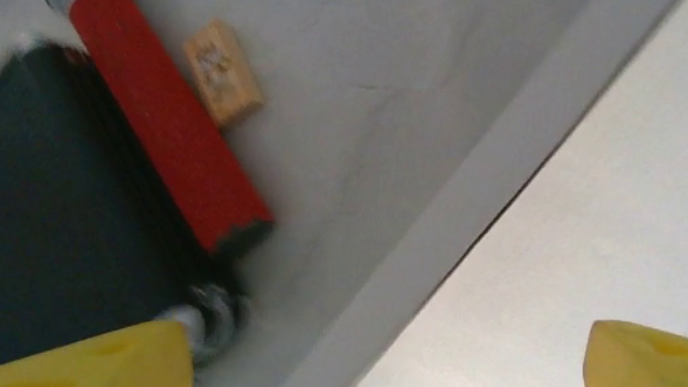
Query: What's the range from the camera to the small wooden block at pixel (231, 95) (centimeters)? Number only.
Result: 30.2
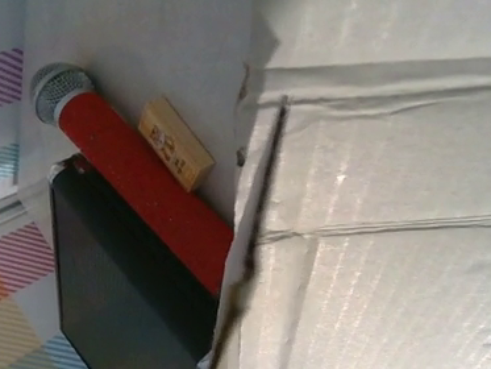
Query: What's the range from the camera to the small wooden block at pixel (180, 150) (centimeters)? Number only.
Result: 33.4
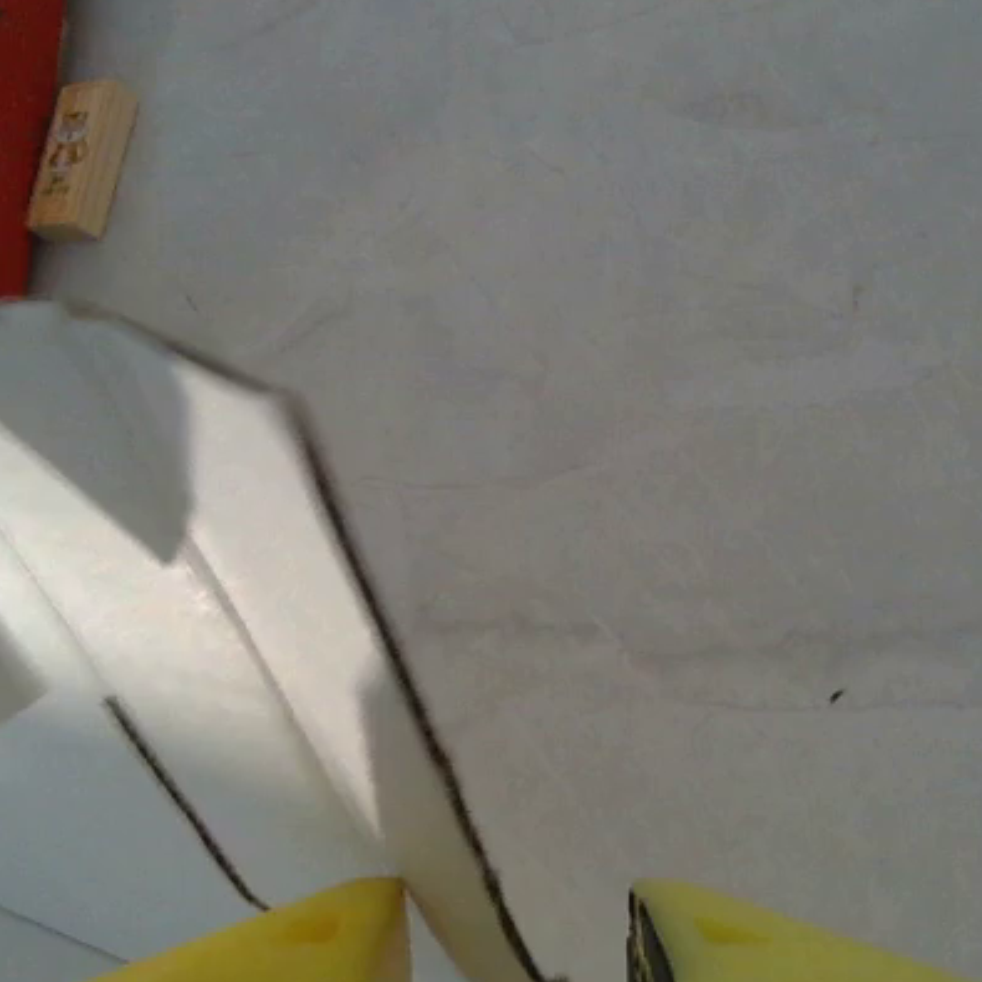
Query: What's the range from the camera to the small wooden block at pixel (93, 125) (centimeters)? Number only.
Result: 37.0
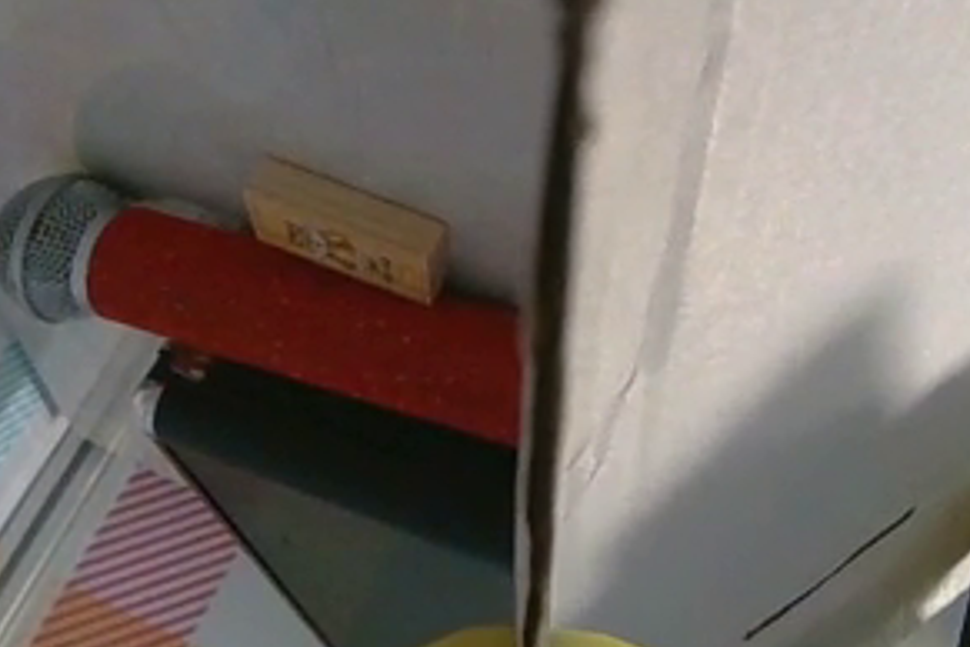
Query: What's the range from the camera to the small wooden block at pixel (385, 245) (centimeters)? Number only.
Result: 37.8
